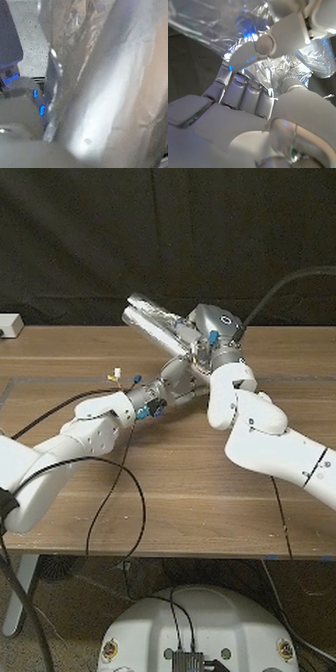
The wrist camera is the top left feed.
Question: Please compare point column 9, row 63 and point column 134, row 74 and say which is nearer to the camera.
Answer: point column 134, row 74

Question: What distance separates point column 2, row 74 from point column 13, row 48 (m)? Number only.
Answer: 0.017

Question: Tell me how far it is between point column 9, row 63 and point column 134, row 74. Answer in m. Number only.
Answer: 0.127

Question: Can you tell how far point column 2, row 74 is from the camera (m)? Number only.
Answer: 0.182

Question: How far back from the lens is point column 13, row 48 (m)? Number only.
Answer: 0.178

